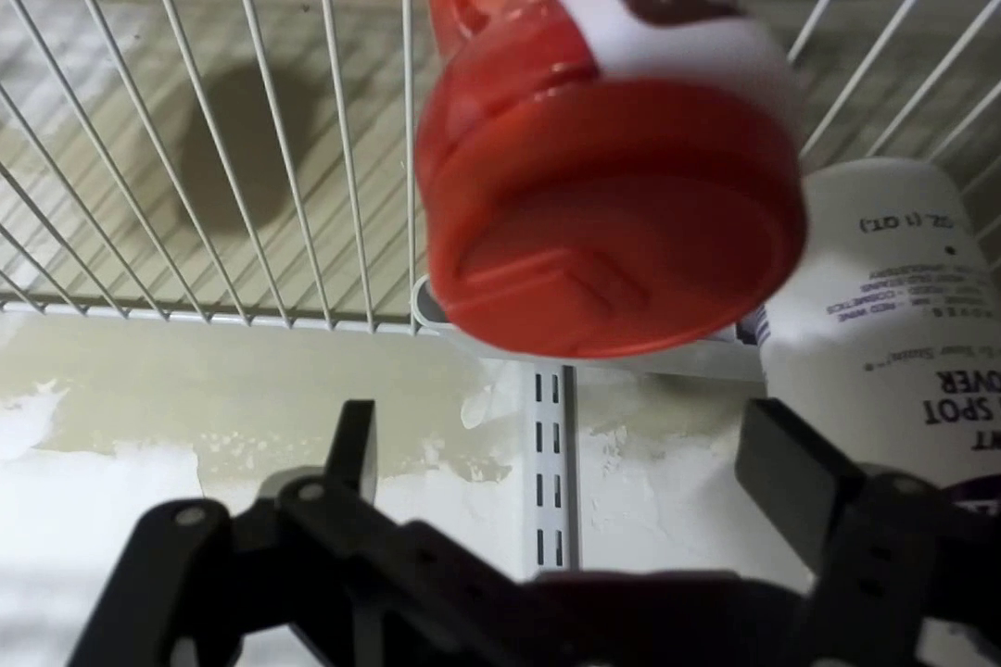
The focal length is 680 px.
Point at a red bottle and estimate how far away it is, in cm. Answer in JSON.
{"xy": [609, 174], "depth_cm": 9.5}
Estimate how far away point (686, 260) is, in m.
0.111
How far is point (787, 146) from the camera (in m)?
0.102
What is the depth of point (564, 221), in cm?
10.3
